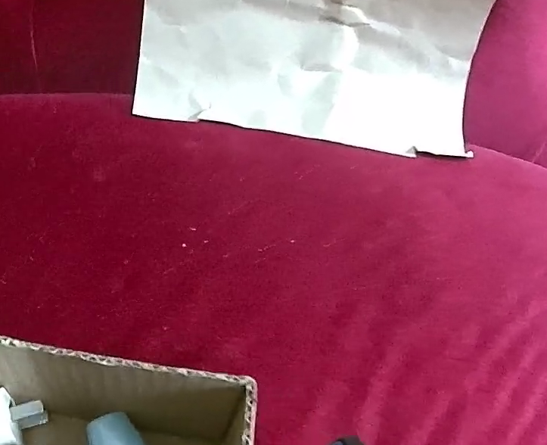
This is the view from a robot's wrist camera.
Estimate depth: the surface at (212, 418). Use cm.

approximately 17.7 centimetres

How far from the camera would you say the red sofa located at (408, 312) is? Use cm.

approximately 27.8 centimetres

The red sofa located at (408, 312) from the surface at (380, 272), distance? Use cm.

approximately 3.2 centimetres

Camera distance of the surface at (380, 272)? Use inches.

approximately 11.6 inches

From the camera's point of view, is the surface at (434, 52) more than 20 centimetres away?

yes

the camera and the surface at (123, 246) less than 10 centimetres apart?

no

